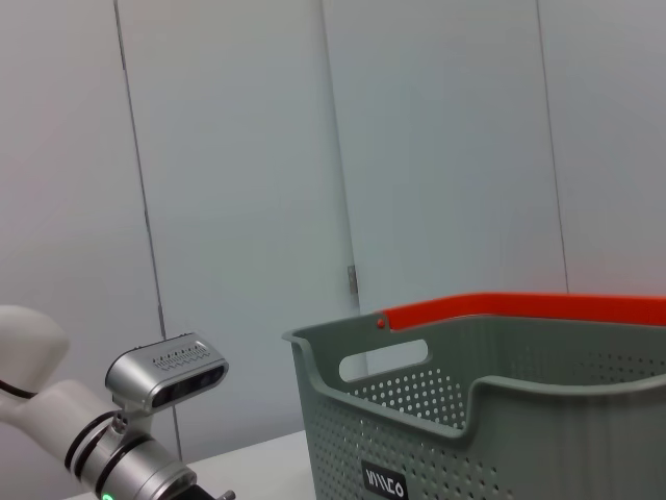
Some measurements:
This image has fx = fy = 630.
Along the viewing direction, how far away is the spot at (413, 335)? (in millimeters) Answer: 671
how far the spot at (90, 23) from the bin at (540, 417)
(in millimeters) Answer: 761
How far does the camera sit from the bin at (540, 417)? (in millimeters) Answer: 323
